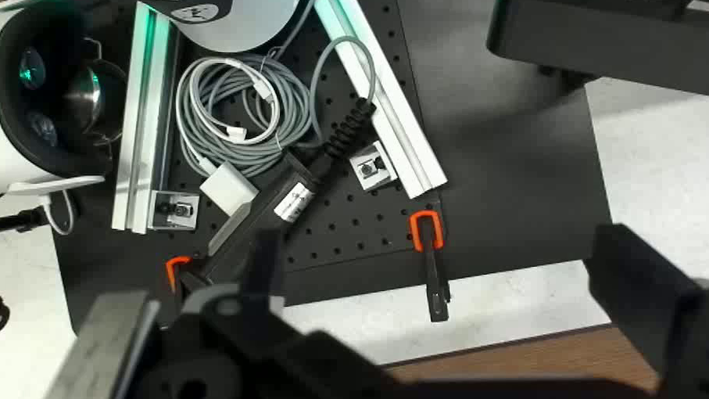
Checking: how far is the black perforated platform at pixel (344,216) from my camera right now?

approx. 59.0 centimetres

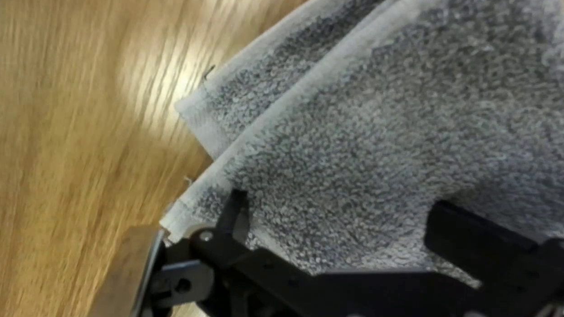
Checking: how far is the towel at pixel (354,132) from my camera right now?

approx. 13.8 centimetres

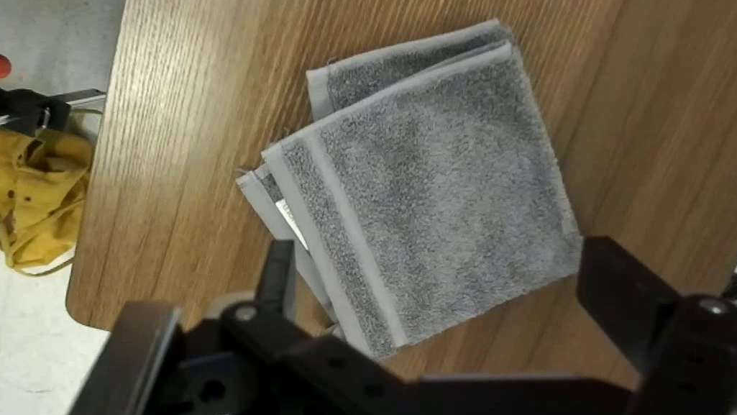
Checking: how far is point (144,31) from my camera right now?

approx. 32.3 centimetres

